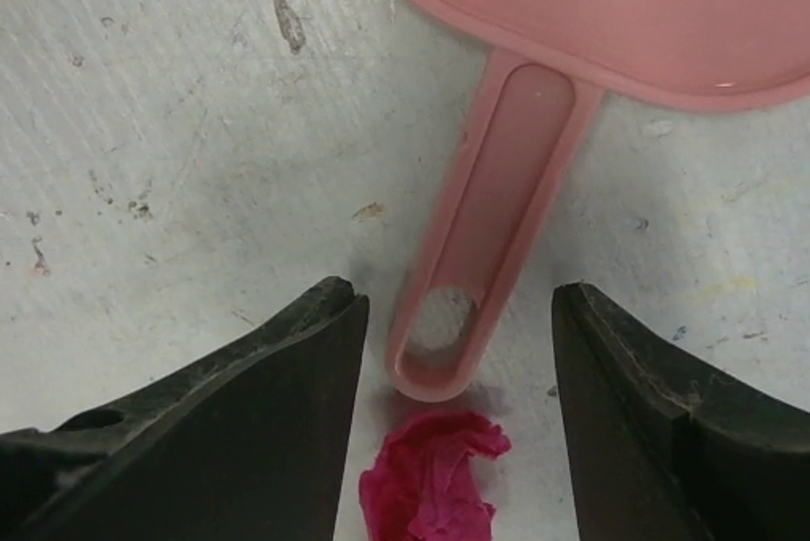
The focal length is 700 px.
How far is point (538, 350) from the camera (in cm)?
16.1
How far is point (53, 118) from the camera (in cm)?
14.6
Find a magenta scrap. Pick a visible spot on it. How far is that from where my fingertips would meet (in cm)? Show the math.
Where the fingertips would meet: pixel (454, 296), depth ≈ 14.9 cm
Magenta scrap: pixel (428, 501), depth ≈ 15.8 cm
Ahead = object depth − fingertip depth = 15.8 − 14.9 = 0.9 cm
Right of the fingertips ≈ -0.6 cm
Down from the fingertips ≈ 4.8 cm
Total distance = √(ahead² + right² + down²) = √(0.9² + (-0.6)² + 4.8²) = 4.9 cm
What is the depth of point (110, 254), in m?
0.157
